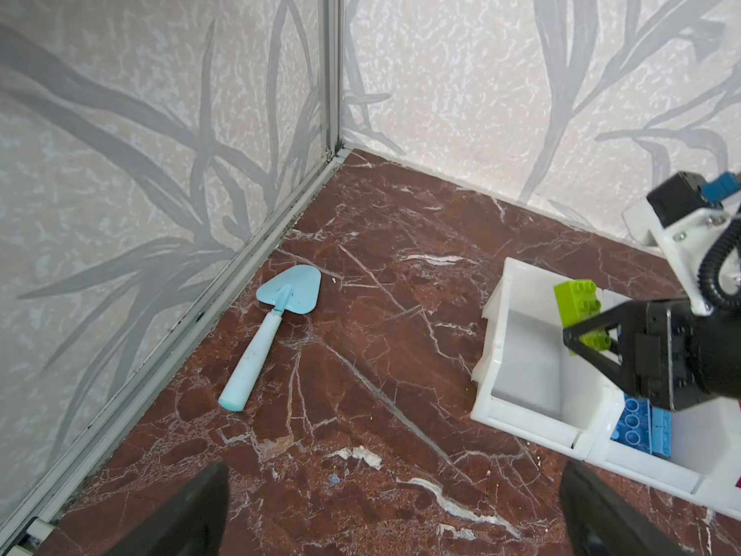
**Is a leftward move in the image the correct choice for getting from the pale blue trowel to the blue lego seen at (661,429)?**
No

**From the camera's view, which way should the pale blue trowel not be slid if it is meant to get closer to the blue lego seen at (661,429) sideways: right or left?**
Left

**Suppose a hand presses on the camera-view left side of the lime green lego seen at (579,305) and shoves it sideways; will the lime green lego seen at (579,305) go toward the gripper or away from the gripper?**
Away from the gripper

